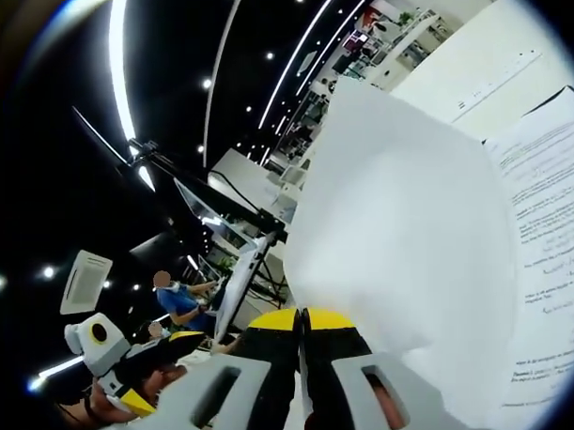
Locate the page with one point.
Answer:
(403,238)

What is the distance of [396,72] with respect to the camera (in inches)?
54.93

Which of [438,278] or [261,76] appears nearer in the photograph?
[438,278]

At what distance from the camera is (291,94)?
497.2 cm

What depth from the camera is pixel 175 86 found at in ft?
6.904

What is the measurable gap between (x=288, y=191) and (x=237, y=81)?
99.22 inches

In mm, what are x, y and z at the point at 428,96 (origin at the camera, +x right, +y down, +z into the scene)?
(346, -304, 334)

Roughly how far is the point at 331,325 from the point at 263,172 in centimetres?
470.0

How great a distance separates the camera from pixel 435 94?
1.004ft

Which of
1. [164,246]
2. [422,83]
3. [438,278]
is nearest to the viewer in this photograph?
[438,278]

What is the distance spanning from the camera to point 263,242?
426 mm

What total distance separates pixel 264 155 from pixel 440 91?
5440mm

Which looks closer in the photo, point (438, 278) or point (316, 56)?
point (438, 278)

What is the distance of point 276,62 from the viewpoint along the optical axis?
3689 mm

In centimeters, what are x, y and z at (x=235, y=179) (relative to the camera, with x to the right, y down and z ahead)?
(-119.9, -81.9, 445.7)

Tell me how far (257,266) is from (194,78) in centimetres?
324.1

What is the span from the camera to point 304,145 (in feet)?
15.656

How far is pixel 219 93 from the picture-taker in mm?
3141
